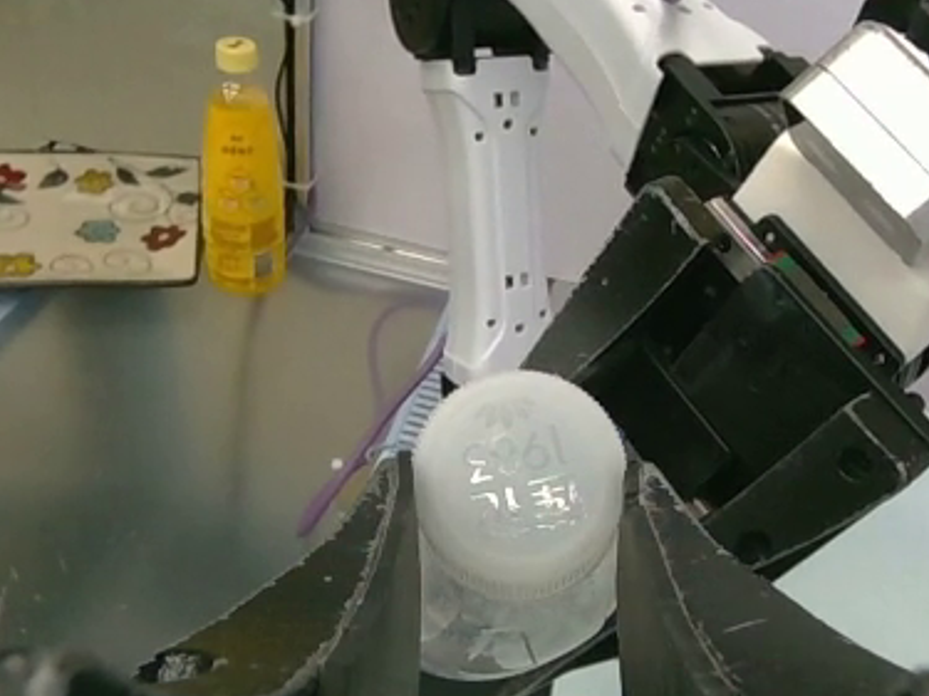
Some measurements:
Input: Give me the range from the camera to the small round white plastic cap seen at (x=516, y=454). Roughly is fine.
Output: From the lens, the small round white plastic cap seen at (x=516, y=454) is about 14 cm away.
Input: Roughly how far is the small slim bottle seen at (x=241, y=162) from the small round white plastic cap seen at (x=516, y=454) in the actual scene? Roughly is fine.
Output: The distance from the small slim bottle seen at (x=241, y=162) to the small round white plastic cap seen at (x=516, y=454) is 70 cm.
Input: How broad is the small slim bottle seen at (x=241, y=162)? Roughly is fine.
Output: For the small slim bottle seen at (x=241, y=162), the width is 6 cm.
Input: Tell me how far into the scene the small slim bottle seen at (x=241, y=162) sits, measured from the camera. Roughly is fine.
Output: The estimated depth of the small slim bottle seen at (x=241, y=162) from the camera is 78 cm.
